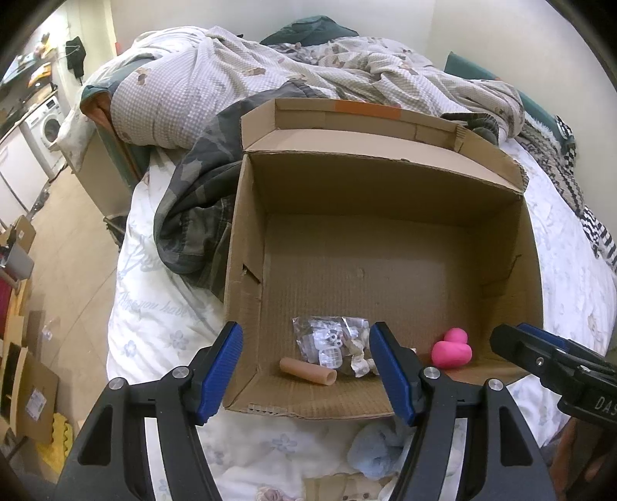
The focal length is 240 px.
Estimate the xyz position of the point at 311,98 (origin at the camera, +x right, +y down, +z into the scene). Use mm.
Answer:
(8, -258, 309)

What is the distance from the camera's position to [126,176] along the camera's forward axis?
381 mm

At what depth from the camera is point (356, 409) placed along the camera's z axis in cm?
13.3

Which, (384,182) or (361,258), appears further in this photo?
(361,258)

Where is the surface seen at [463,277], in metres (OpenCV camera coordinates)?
(0.196, 0.019, 0.248)

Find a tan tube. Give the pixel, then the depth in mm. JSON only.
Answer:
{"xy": [309, 371], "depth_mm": 195}

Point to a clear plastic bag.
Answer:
(328,339)

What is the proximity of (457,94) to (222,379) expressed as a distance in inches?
37.51

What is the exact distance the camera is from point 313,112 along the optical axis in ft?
0.951

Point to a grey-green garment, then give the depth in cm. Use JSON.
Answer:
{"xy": [193, 208], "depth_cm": 24.8}

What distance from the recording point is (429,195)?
20.5 cm

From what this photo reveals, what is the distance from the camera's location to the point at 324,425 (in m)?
0.187

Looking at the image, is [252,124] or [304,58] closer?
[252,124]

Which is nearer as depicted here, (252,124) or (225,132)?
(252,124)

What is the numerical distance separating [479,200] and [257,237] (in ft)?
0.762

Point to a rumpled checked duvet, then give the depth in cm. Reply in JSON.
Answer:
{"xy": [185, 89], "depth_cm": 28.7}

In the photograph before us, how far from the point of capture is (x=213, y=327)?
0.231m

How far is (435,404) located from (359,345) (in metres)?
0.156

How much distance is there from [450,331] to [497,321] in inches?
2.73

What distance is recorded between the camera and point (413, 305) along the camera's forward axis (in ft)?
0.784

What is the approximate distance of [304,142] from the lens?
0.196m
